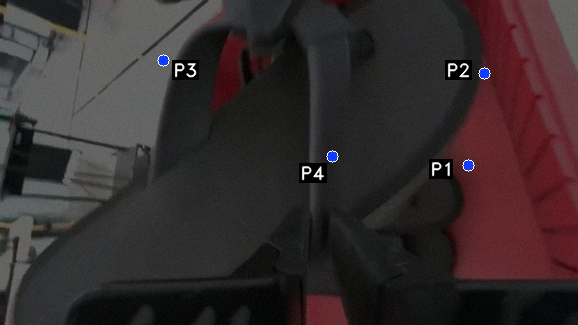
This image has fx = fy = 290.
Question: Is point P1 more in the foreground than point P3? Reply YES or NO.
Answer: YES

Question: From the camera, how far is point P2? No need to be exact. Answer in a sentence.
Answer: The depth is 0.4m.

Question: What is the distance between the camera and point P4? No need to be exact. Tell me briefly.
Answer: Close to 0.1m.

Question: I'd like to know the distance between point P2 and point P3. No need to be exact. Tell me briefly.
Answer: About 3.3m.

